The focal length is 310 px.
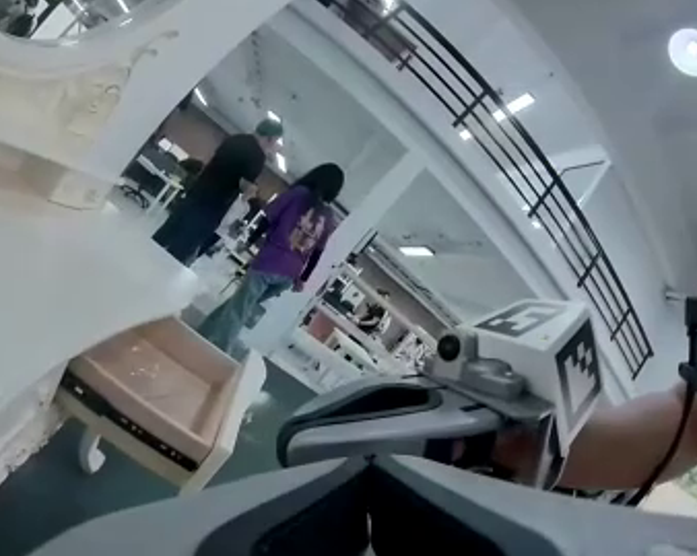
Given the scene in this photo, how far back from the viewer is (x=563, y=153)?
377.1 centimetres

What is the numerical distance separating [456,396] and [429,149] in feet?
9.789

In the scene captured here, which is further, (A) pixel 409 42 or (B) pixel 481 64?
(B) pixel 481 64

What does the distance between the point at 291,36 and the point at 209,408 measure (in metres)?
3.208

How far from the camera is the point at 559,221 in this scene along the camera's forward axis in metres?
3.181

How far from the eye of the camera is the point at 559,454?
12.8 centimetres

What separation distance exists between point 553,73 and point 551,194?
1.543 m

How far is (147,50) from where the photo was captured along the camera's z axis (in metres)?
0.524

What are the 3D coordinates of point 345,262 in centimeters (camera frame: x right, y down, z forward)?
(-2.9, -14.0, 279.3)

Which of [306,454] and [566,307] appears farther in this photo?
[566,307]

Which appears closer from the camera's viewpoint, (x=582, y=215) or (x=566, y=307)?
(x=566, y=307)

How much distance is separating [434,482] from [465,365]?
0.112m

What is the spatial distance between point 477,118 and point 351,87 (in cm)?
133.0

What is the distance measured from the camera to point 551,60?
2863mm

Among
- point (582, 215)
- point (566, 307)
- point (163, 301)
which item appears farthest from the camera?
point (582, 215)

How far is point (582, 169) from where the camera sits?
11.820ft

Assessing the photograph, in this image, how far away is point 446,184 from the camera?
2810mm

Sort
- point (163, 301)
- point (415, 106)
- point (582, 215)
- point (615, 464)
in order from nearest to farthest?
1. point (615, 464)
2. point (163, 301)
3. point (415, 106)
4. point (582, 215)

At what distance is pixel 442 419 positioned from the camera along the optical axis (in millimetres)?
133

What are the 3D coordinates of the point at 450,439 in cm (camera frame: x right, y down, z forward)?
(4.6, 7.3, 12.5)

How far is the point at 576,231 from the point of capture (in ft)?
10.259

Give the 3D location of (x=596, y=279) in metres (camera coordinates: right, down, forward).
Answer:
(3.153, -0.040, 3.283)

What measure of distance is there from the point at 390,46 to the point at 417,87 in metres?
0.689
